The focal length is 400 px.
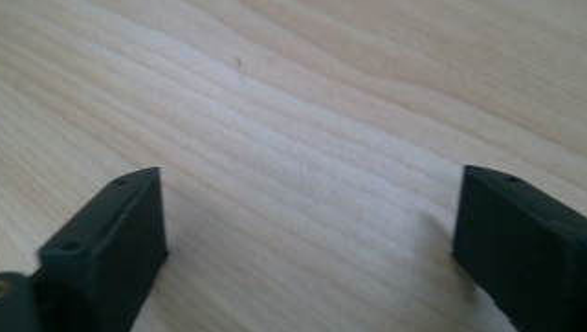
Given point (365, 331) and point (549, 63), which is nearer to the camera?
point (365, 331)

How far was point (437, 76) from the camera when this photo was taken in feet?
0.441

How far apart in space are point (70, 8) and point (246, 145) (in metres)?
0.091

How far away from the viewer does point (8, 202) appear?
10.9 cm

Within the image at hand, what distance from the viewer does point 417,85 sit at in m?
0.132

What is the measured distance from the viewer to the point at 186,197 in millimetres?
112

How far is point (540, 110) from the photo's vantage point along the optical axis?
0.129 meters

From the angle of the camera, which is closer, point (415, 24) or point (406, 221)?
point (406, 221)

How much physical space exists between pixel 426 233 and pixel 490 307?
0.075ft

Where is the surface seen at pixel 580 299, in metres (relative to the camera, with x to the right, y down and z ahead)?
(0.044, 0.020, 0.063)

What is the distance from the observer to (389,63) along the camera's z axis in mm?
136

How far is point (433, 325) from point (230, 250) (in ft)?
0.176

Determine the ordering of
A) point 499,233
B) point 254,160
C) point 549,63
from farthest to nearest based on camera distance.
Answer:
1. point 549,63
2. point 254,160
3. point 499,233

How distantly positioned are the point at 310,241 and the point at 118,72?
0.280 feet

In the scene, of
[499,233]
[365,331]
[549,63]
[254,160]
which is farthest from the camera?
[549,63]

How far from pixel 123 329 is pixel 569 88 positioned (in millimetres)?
147

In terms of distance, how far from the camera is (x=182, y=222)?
4.26 inches

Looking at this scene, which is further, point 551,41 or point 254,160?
point 551,41

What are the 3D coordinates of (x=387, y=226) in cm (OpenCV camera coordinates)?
(2.5, 1.6, 11.0)

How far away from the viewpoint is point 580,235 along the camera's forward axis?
0.207 feet

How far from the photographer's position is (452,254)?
4.21 inches

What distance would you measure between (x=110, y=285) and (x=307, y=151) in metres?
0.070

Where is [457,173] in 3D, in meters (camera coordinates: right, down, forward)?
(0.047, 0.002, 0.118)
